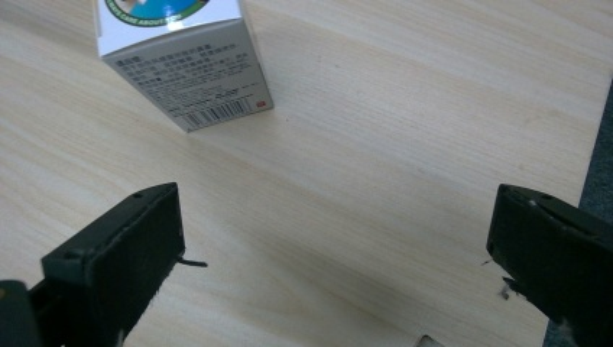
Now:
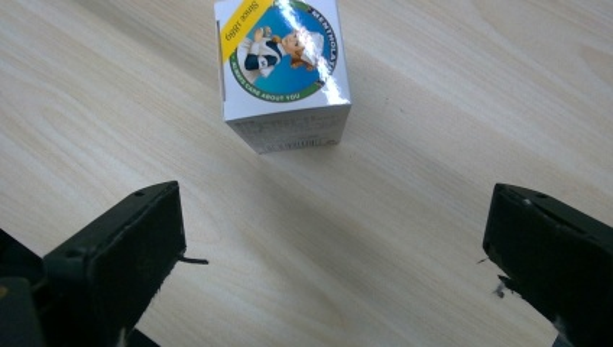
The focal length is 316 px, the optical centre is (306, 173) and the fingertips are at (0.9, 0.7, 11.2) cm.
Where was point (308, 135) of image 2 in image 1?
[225, 89]
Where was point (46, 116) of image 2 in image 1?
out of view
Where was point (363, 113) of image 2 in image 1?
[295, 74]
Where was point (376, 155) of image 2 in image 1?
[316, 114]
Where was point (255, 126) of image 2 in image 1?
[146, 68]
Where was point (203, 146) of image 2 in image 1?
[127, 135]
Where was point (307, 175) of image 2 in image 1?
[242, 147]
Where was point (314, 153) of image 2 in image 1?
[248, 123]
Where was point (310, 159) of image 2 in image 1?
[244, 130]
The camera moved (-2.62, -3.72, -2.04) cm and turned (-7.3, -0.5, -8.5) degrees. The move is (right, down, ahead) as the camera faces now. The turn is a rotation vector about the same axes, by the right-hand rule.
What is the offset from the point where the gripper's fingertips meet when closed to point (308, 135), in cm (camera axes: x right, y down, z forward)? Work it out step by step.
In image 1: (225, 89)
Lens distortion: small
Without the rotation = (225, 89) rotated by (7.3, 0.5, 8.5) degrees = (241, 33)
Disparity in y = 33 - 135 = -102 px
Pixels from centre = 33 - 173 = -140 px
Depth = (focal length · move down - pixels from centre · move ahead) / disparity = (316 · (-3.72) - (-140) · (-2.04)) / (-102) = (-1175.52 - 285.6) / (-102) = -1461.12 / (-102) = 14.3 cm
Right of the camera = (x - centre x) · depth / focal length = (308 - 306) · 14.3 / 316 = 0.1 cm
Down from the camera = (y - centre y) · depth / focal length = (135 - 173) · 14.3 / 316 = -1.7 cm
Offset = (right, down, depth) - fingertips = (0.1, -1.7, 14.3) - (0.9, 0.7, 11.2) = (-0.8, -2.4, 3.1) cm
Would the fingertips close on that exact spot? no
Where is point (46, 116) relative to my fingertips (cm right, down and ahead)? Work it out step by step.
In image 1: out of view, so can't triangulate
Depth by eye ≈ 17.6 cm
Right of the camera = (x - centre x) · depth / focal length = (46 - 306) · 17.6 / 316 = -14.5 cm
Down from the camera = (y - centre y) · depth / focal length = (116 - 173) · 17.6 / 316 = -3.2 cm
Offset = (right, down, depth) - fingertips = (-14.5, -3.2, 17.6) - (0.9, 0.7, 11.2) = (-15.4, -3.9, 6.4) cm
Would the fingertips close on that exact spot? no
